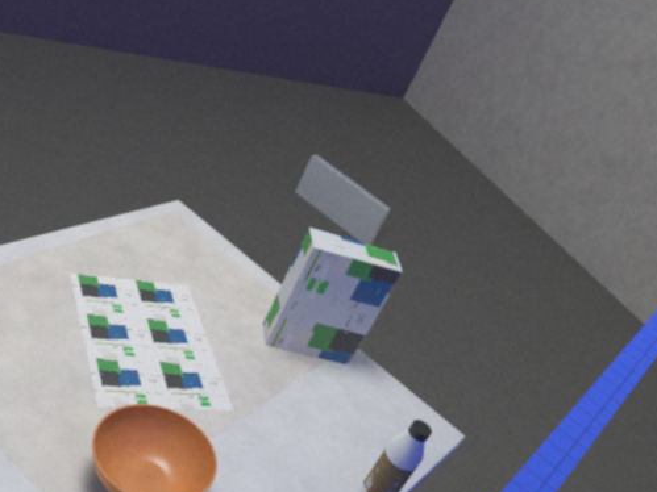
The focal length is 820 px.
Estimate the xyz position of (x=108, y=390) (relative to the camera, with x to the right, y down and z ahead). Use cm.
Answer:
(-31.5, 20.7, 114.3)

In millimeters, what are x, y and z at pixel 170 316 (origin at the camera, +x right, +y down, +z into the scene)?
(-262, 117, 1337)

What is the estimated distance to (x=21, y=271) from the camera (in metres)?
1.273

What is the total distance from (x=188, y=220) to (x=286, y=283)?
33.9 cm

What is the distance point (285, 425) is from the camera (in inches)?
48.78

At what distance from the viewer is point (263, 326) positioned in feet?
4.643

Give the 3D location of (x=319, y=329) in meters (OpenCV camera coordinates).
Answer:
(-0.016, 0.142, 1.377)

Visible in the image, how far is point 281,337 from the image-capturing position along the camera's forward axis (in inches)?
54.13

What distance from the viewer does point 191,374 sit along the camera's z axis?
1.244 m

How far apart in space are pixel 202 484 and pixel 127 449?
115 mm

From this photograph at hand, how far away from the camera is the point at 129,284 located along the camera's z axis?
1.361 metres

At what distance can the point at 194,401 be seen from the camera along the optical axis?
1.197 metres

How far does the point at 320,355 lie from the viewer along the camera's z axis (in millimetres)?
1411

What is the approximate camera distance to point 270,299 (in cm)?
150.0
